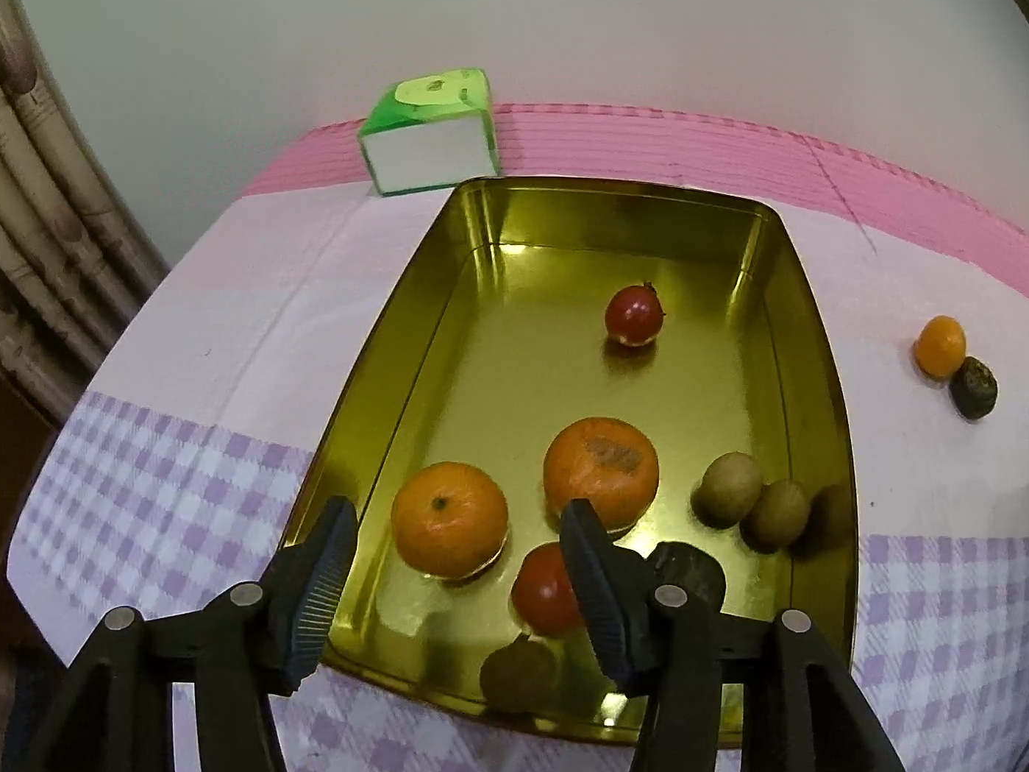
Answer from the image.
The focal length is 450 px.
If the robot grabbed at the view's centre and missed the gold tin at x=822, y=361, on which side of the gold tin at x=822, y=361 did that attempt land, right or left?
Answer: Left
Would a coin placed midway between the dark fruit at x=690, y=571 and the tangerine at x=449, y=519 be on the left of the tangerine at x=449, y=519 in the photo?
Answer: No
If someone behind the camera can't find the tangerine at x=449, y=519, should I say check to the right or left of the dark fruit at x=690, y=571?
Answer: Left
